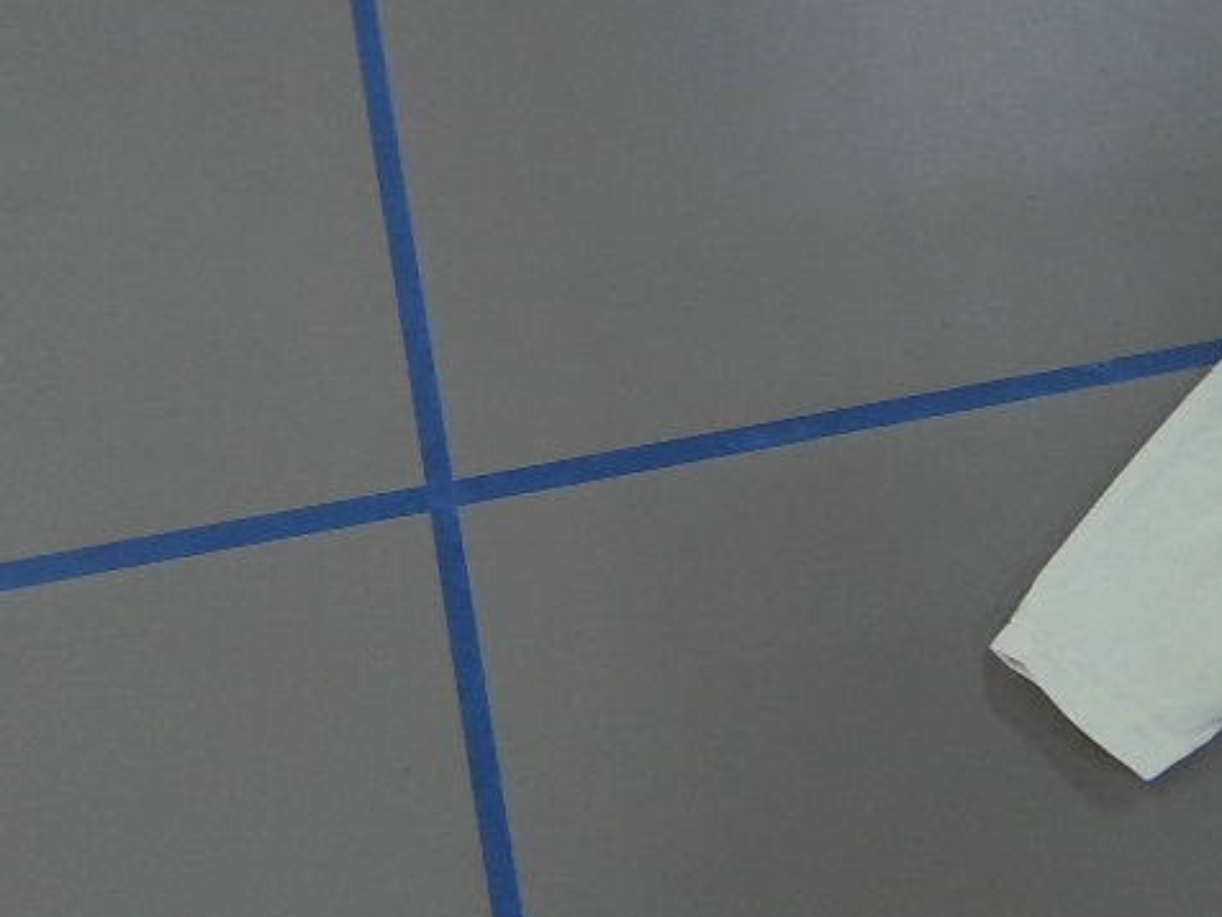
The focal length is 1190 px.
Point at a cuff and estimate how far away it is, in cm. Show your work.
Pixel: (1105, 705)
Opposite edges: (991, 645), (1180, 759)
Size in pixels = sqrt((1180 - 991)**2 + (759 - 645)**2) = 221 px
Physical size ~ 8.0 cm
Depth = focal length * physical size / size in pixels = 1190 * 8.0 / 221 = 43.1 cm
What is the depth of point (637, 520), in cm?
44.3
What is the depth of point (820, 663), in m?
0.436
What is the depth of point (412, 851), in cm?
40.2
